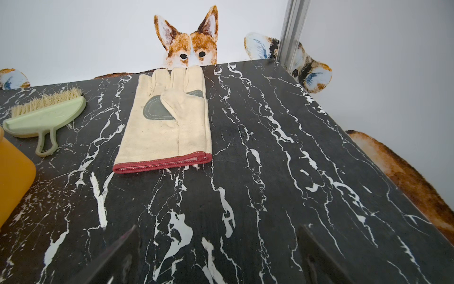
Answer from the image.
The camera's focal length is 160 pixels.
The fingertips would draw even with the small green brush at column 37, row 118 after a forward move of 20 cm.
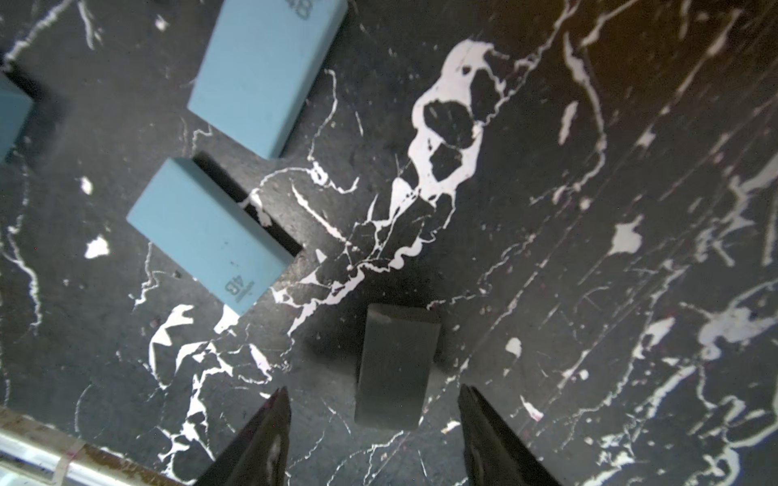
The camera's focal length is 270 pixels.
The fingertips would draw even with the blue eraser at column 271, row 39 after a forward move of 2 cm.
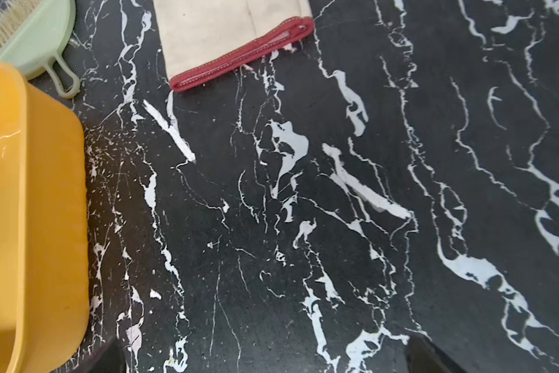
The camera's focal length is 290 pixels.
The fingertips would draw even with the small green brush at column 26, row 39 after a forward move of 29 cm.
